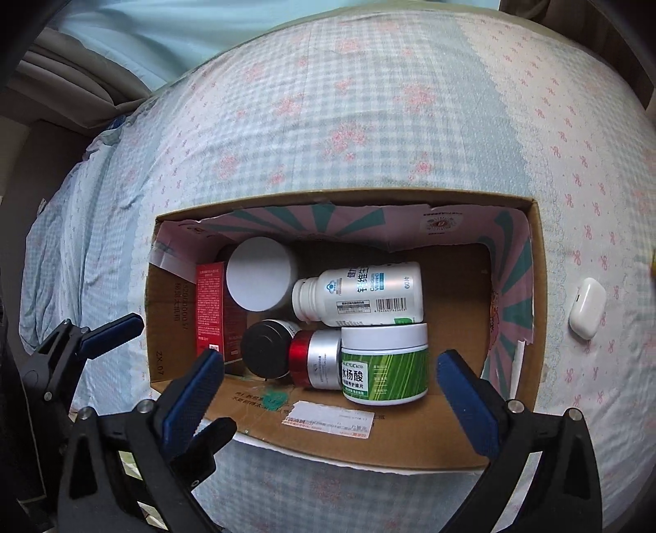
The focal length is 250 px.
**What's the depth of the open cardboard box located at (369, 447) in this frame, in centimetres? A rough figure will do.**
The camera is 13 centimetres from the open cardboard box located at (369, 447).

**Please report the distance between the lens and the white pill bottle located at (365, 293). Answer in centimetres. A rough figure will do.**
Depth: 18 centimetres.

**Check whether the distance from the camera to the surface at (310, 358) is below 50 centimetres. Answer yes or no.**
yes

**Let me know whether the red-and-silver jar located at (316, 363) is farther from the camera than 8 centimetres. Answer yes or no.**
yes

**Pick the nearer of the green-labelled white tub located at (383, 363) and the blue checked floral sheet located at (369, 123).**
It's the green-labelled white tub.

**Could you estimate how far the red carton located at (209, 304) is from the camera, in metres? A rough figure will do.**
I'd say 0.23 metres.

